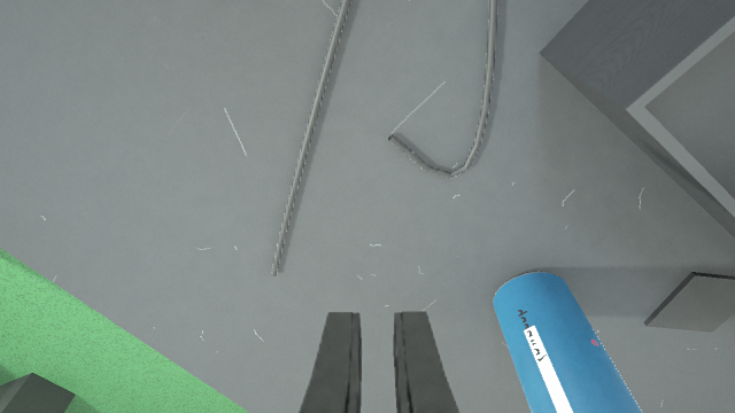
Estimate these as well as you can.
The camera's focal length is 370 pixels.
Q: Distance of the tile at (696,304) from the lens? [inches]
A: 10.9
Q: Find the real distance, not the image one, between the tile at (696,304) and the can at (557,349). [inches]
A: 6.1
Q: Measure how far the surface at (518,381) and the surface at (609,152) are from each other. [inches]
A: 9.5
